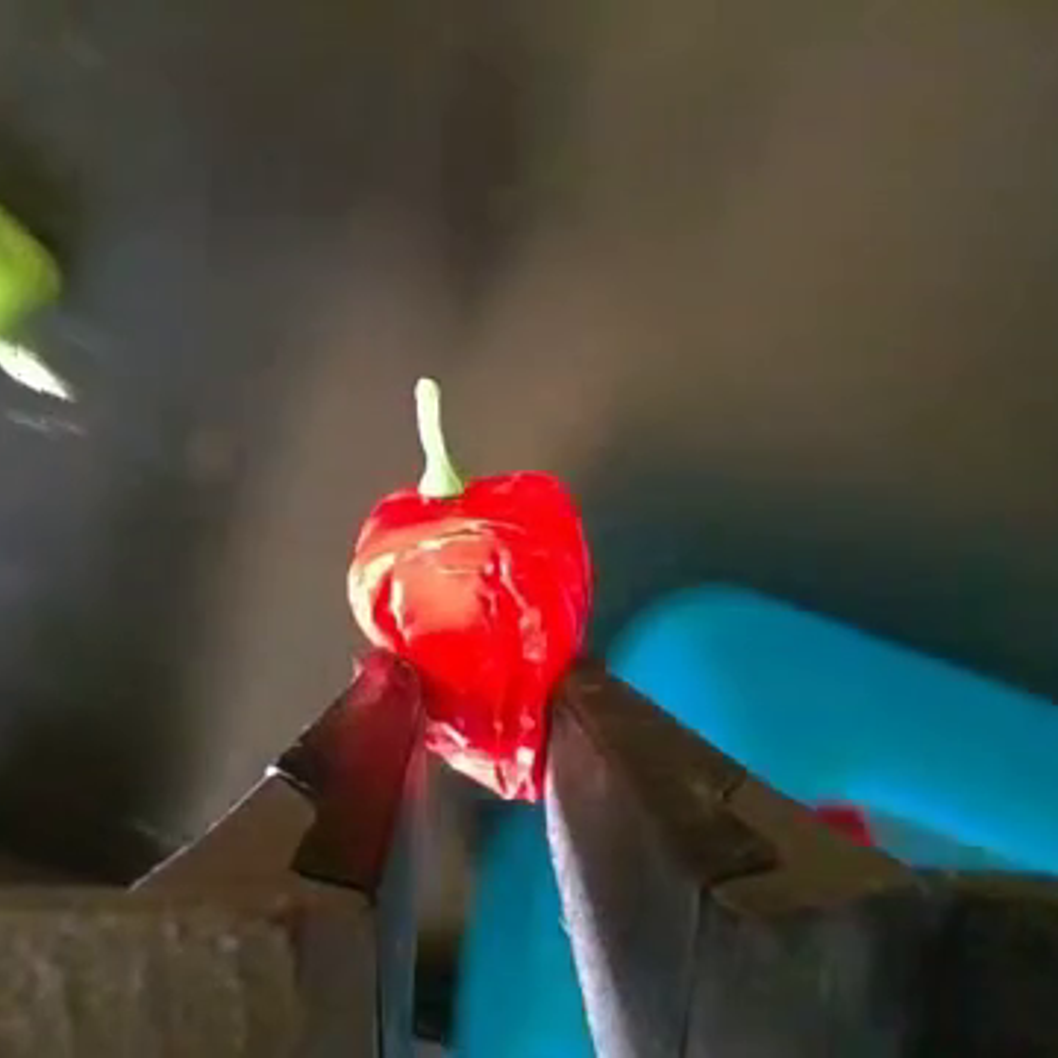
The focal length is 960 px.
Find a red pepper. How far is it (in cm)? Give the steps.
Position in the image: (468, 571)
Opposite edges: (353, 556), (585, 621)
Apparent size = sqrt((585 - 353)**2 + (621 - 556)**2) = 241 px
Real size ~ 2.6 cm
Depth = focal length * real size / apparent size = 960 * 2.6 / 241 = 10.4 cm
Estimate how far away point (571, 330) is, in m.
0.172
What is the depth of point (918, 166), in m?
0.155
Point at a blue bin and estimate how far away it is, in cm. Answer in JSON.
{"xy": [991, 780], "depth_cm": 15.6}
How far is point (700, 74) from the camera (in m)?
0.150
